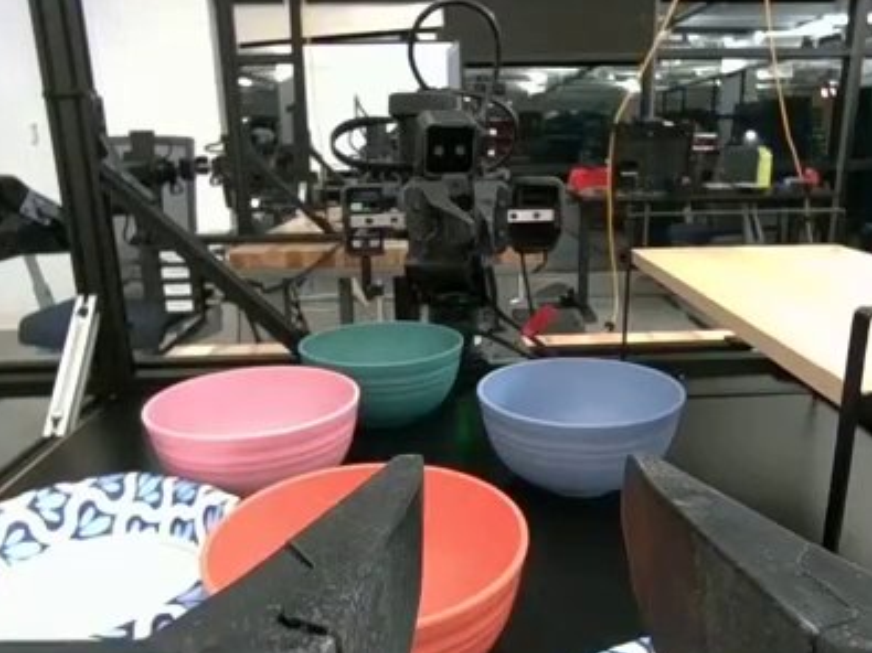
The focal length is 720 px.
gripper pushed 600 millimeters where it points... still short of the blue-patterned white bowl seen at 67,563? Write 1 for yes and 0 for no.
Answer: 0
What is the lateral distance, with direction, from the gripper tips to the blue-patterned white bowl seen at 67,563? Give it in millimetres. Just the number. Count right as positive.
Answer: -252
